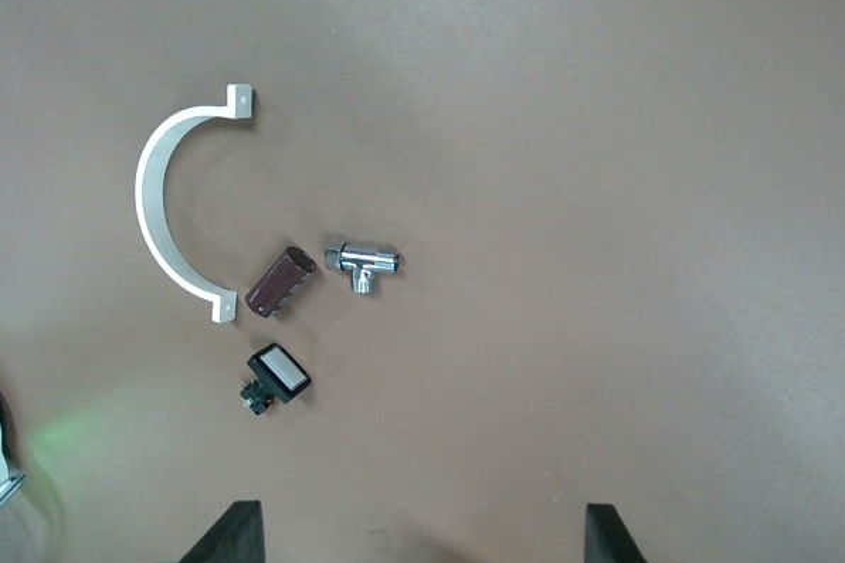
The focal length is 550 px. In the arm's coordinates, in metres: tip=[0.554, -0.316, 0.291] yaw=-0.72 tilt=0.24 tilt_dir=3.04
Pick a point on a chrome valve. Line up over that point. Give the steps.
Chrome valve: at (366, 264)
Where the gripper would land: (515, 321)
Error right in the picture ≈ -0.119 m
Error up in the picture ≈ 0.049 m
Picture right, in the arm's axes = (cos(yaw), sin(yaw)) = (cos(-0.72), sin(-0.72)) = (0.752, -0.659)
Picture up, in the arm's axes = (-sin(yaw), cos(yaw)) = (0.659, 0.752)
Move = error right × picture right + error up × picture up = -0.119 × (0.752, -0.659) + 0.049 × (0.659, 0.752) = (-0.057, 0.115) m
Target = tip + move = (0.554, -0.316) + (-0.057, 0.115) = (0.497, -0.201) m
Distance to move = √((-0.057)² + 0.115²) = 0.128 m
Lined up before moving (within 0.02 m)? 0.128 ≥ 0.02, so no
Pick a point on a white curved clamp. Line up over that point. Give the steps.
White curved clamp: at (160, 221)
Where the gripper would land: (515, 321)
Error right in the picture ≈ -0.315 m
Error up in the picture ≈ 0.086 m
Picture right, in the arm's axes = (cos(yaw), sin(yaw)) = (cos(-0.72), sin(-0.72)) = (0.752, -0.659)
Picture up, in the arm's axes = (-sin(yaw), cos(yaw)) = (0.659, 0.752)
Move = error right × picture right + error up × picture up = -0.315 × (0.752, -0.659) + 0.086 × (0.659, 0.752) = (-0.180, 0.272) m
Target = tip + move = (0.554, -0.316) + (-0.180, 0.272) = (0.374, -0.044) m
Distance to move = √((-0.180)² + 0.272²) = 0.326 m
Lined up before moving (within 0.02 m)? 0.326 ≥ 0.02, so no
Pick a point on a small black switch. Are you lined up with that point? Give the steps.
Small black switch: at (277, 375)
Where the gripper would land: (515, 321)
Error right in the picture ≈ -0.203 m
Error up in the picture ≈ -0.045 m
Picture right, in the arm's axes = (cos(yaw), sin(yaw)) = (cos(-0.72), sin(-0.72)) = (0.752, -0.659)
Picture up, in the arm's axes = (-sin(yaw), cos(yaw)) = (0.659, 0.752)
Move = error right × picture right + error up × picture up = -0.203 × (0.752, -0.659) + (-0.045) × (0.659, 0.752) = (-0.182, 0.100) m
Target = tip + move = (0.554, -0.316) + (-0.182, 0.100) = (0.372, -0.216) m
Distance to move = √((-0.182)² + 0.100²) = 0.208 m
Lined up (within 0.02 m)? 0.208 ≥ 0.02, so no
